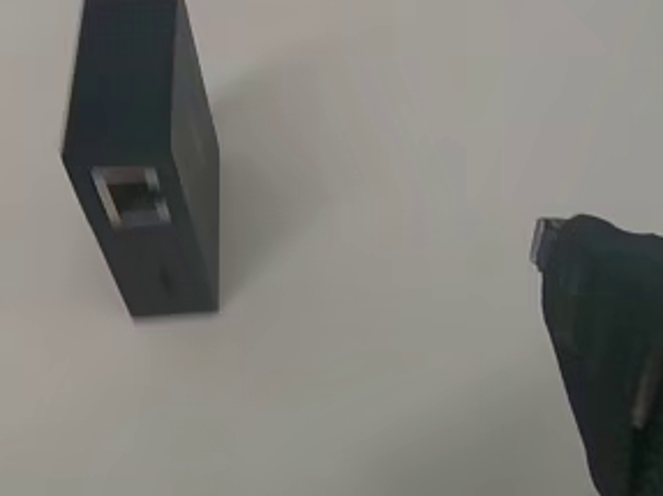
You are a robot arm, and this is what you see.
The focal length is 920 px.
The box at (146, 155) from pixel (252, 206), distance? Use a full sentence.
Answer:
Pixel (252, 206) lies at a distance from the box at (146, 155) of about 5.4 centimetres.
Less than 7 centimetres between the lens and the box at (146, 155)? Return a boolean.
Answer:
false
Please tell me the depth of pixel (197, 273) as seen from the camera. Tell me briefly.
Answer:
The image puts pixel (197, 273) at a depth of 17.2 centimetres.
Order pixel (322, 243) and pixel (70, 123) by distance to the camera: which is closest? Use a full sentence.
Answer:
Of pixel (70, 123) and pixel (322, 243), the one nearer the lens is pixel (70, 123).
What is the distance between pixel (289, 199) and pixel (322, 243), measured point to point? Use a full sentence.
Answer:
Measured point to point, pixel (289, 199) and pixel (322, 243) are 1.4 centimetres apart.
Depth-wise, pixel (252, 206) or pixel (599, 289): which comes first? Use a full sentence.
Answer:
Of the two, pixel (252, 206) and pixel (599, 289), the one nearest the camera is pixel (599, 289).
